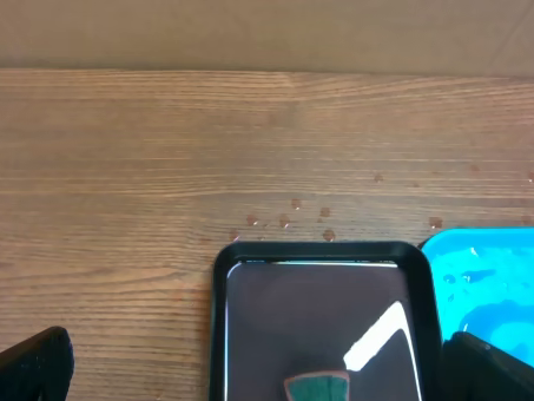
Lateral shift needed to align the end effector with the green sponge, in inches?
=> right 1.9 inches
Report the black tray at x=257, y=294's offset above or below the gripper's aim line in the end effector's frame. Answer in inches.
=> down 6.1 inches
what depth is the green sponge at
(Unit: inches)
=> roughly 11.8 inches
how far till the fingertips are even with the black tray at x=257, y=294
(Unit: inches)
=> roughly 8.6 inches
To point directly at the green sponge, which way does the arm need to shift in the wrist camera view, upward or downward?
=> down
